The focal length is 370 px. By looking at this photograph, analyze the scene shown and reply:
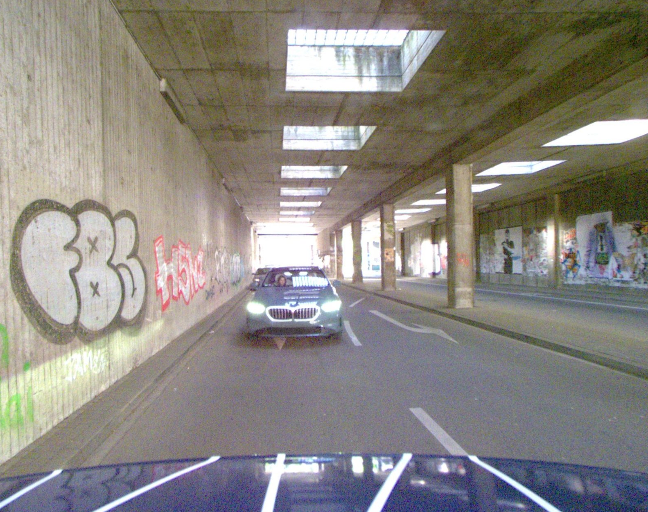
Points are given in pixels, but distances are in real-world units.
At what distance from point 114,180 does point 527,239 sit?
70.7 ft

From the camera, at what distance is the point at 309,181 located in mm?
14912

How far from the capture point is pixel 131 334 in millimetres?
4996

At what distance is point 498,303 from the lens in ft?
47.6

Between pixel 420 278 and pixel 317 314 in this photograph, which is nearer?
pixel 317 314

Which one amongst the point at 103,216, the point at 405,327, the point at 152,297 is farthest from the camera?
the point at 405,327

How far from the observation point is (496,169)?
1593 cm

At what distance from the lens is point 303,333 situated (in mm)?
6601

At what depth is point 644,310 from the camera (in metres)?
12.7

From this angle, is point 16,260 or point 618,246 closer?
point 16,260

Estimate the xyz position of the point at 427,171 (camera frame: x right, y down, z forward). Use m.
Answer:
(3.28, -2.72, 12.73)

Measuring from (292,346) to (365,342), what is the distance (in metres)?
1.54

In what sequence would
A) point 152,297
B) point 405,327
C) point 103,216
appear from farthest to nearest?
point 405,327 > point 152,297 > point 103,216

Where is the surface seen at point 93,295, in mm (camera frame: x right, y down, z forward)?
(-2658, 453, 3972)

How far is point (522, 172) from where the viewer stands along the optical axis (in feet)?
52.5

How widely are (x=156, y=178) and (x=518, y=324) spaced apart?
27.7ft

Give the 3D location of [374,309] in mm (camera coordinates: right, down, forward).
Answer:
(1627, 1841, 12920)

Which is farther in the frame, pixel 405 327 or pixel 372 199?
pixel 372 199

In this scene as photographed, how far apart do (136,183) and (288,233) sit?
3945cm

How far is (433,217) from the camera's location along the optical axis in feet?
101

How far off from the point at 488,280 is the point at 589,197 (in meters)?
8.81

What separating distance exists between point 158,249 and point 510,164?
39.6 ft

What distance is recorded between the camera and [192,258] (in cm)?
900
